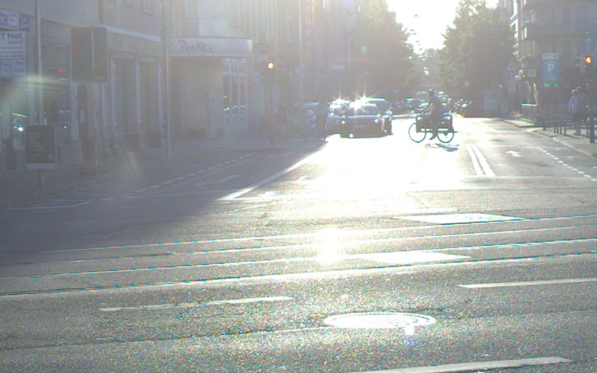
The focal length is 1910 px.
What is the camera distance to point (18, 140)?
44.7m

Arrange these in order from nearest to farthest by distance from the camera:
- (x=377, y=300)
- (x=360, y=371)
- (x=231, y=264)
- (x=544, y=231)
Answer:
(x=360, y=371) → (x=377, y=300) → (x=231, y=264) → (x=544, y=231)

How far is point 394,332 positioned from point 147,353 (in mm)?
1764

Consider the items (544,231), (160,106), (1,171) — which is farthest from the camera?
(160,106)

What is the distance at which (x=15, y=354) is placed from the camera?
39.1 feet

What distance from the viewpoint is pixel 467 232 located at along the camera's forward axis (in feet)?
69.7

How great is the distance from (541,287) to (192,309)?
285 centimetres

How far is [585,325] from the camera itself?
12.6 m

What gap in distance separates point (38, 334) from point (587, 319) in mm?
3708

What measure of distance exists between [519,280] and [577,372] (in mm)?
5016

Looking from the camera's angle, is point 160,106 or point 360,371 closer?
point 360,371

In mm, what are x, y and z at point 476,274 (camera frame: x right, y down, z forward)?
(1497, 740, 16079)

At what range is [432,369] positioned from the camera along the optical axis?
10.9 metres

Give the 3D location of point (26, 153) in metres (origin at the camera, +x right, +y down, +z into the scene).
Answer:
(-6.46, -0.78, 45.74)

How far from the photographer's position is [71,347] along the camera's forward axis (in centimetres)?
1217

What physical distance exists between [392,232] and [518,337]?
9.45 metres

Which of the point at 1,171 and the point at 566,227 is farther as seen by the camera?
the point at 1,171

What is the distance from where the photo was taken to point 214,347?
11.9 m

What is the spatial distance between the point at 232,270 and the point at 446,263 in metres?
1.99

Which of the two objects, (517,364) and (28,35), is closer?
(517,364)

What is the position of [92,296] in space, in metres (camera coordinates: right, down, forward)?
(-1.62, 0.86, 15.24)

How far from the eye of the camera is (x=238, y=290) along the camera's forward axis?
50.2ft

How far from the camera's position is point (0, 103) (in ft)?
139
